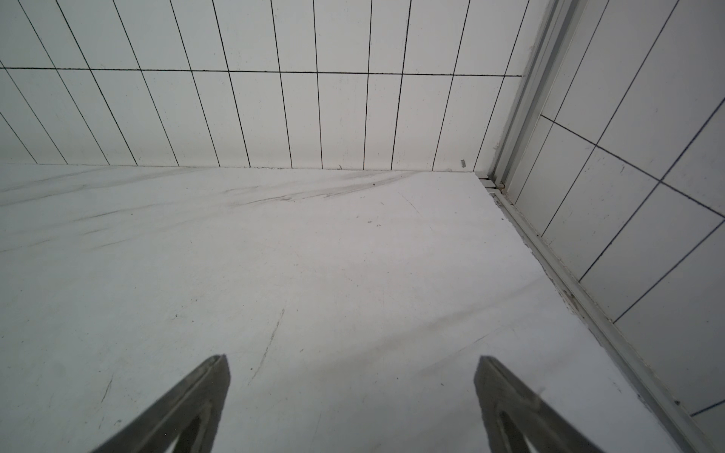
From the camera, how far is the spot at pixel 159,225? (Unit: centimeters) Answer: That's 31.4 centimeters.
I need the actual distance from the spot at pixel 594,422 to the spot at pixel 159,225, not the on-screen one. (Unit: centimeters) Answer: ~44.1 centimeters
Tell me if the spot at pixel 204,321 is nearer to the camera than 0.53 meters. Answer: Yep
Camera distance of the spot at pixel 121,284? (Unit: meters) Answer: Its depth is about 0.246 meters.
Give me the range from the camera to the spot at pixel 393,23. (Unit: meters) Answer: Somewhere near 0.340 meters.
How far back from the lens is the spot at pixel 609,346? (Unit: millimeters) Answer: Close to 207 millimeters.
